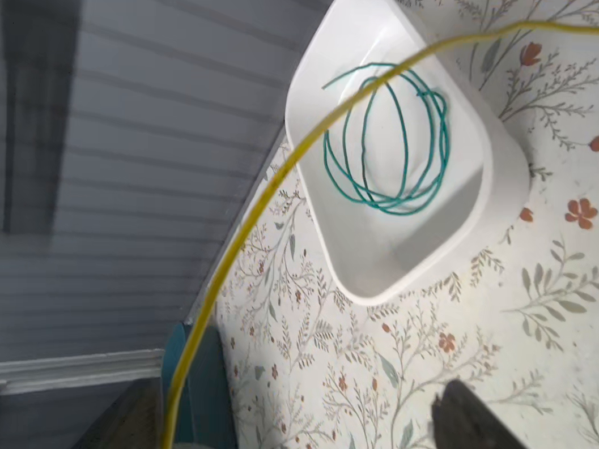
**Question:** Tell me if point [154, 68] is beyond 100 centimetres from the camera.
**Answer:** No

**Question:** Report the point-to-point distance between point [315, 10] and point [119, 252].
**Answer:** Approx. 51.0 centimetres

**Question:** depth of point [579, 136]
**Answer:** Approx. 22.5 centimetres

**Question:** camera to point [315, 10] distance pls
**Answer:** Approx. 46.1 centimetres

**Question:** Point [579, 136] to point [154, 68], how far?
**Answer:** Approx. 43.8 centimetres

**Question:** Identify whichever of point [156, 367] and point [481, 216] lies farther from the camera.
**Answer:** Point [156, 367]

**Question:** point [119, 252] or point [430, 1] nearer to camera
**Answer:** Point [430, 1]

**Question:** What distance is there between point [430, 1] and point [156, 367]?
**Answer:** Approx. 97.7 centimetres

